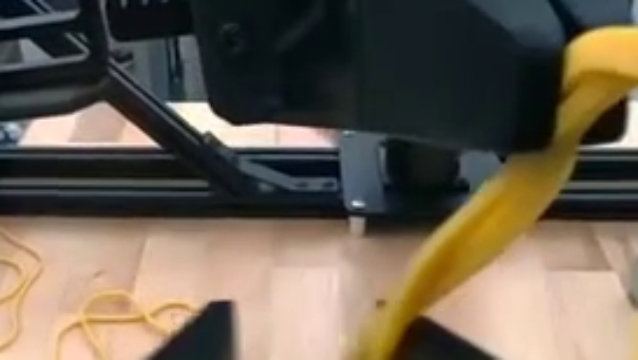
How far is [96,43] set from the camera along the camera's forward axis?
15.1 cm

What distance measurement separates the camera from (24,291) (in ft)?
1.64

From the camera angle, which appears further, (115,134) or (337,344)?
(115,134)

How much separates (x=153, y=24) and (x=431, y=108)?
0.261 feet

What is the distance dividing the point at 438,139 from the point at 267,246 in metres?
0.47

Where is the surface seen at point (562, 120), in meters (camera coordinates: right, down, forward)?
(0.022, -0.006, 0.074)

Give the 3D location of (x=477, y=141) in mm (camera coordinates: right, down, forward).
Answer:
(16, -4, 80)

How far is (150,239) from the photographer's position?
553 millimetres

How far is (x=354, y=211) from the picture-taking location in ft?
1.85

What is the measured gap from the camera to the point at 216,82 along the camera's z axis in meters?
0.13

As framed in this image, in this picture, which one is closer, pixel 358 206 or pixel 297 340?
pixel 297 340

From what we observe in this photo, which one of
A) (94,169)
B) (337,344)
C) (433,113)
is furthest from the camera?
(94,169)

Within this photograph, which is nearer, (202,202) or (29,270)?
(29,270)

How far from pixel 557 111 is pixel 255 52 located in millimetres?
65

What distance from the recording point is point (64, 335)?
468 mm

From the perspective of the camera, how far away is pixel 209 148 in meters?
0.56

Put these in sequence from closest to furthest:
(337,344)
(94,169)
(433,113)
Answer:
(433,113), (337,344), (94,169)

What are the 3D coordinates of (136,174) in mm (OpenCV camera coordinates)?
(-148, -5, 601)

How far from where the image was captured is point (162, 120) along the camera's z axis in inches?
21.17

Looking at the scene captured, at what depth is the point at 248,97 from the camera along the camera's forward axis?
0.429 feet

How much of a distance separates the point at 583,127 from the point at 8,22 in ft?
0.38

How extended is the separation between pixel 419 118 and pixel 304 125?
4.0 cm
